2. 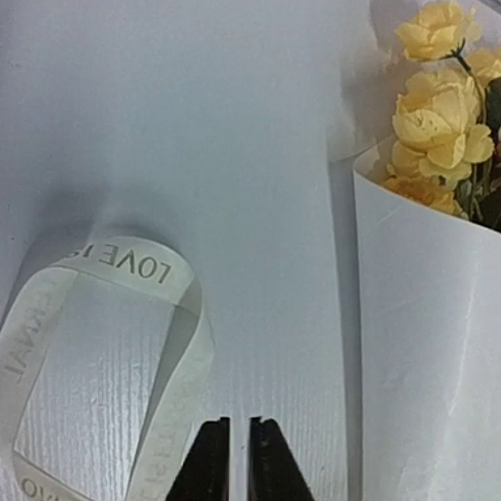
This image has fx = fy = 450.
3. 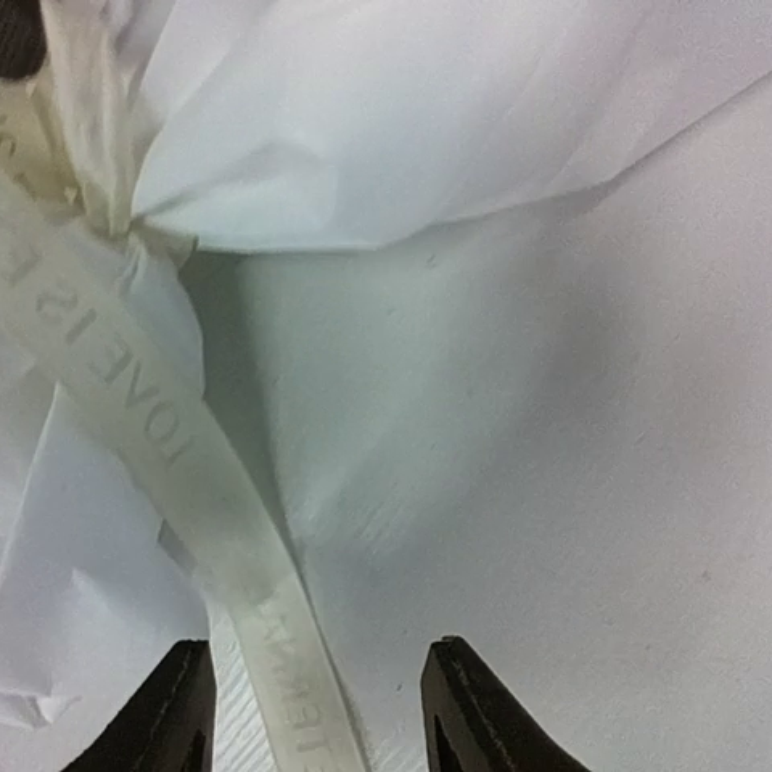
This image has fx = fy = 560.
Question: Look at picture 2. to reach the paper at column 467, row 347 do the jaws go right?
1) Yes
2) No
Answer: 1) Yes

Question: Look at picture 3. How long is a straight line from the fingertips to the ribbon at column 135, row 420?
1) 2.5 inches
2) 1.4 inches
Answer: 1) 2.5 inches

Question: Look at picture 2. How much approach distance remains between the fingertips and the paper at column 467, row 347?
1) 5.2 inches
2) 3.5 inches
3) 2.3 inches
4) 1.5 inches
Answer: 2) 3.5 inches

